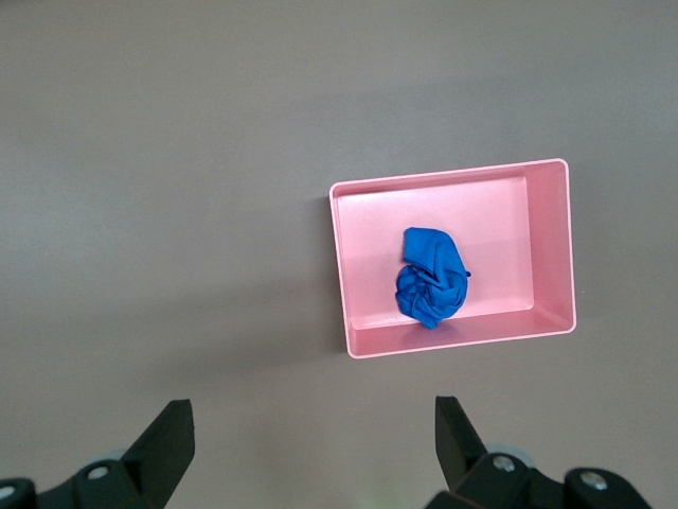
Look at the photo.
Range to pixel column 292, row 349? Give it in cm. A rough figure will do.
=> Roughly 66cm.
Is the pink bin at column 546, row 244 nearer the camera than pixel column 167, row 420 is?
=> No.
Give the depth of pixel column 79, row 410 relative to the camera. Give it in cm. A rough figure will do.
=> Roughly 66cm.
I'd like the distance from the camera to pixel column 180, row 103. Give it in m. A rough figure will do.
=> Roughly 0.61m.
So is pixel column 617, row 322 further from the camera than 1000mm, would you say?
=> No.
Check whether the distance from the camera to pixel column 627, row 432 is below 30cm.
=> No.
